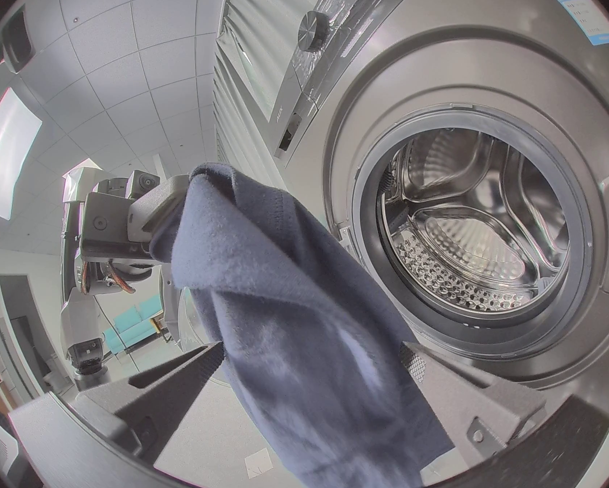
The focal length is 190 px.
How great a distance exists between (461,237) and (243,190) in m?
0.536

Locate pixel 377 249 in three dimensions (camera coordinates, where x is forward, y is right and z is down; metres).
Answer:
(0.336, 0.135, 0.010)

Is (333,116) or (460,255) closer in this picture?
(333,116)

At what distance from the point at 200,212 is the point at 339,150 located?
24.6 cm

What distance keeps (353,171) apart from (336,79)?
0.130 metres

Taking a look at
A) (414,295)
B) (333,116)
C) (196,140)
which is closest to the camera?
(333,116)

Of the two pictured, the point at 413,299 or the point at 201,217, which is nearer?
the point at 201,217

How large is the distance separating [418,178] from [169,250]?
569 mm

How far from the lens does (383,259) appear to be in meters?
0.340

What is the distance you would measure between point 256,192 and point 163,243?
0.077 metres

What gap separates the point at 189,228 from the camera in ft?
0.278

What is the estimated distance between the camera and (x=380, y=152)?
8.07 inches

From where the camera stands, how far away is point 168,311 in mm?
364

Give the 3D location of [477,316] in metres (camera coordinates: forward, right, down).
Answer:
(0.225, 0.281, 0.116)

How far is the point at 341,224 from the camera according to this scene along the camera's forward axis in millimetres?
357

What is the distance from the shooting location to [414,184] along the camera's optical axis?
0.479 m

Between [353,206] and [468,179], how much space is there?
300 mm

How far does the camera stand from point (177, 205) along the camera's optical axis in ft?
0.314

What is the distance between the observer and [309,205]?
16.02 inches

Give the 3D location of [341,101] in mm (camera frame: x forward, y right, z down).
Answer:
(206, 46, -183)

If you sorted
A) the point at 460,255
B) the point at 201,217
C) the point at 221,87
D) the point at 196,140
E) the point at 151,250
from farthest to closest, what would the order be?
1. the point at 196,140
2. the point at 221,87
3. the point at 460,255
4. the point at 151,250
5. the point at 201,217

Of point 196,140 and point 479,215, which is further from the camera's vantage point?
point 196,140

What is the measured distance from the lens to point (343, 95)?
19.7cm
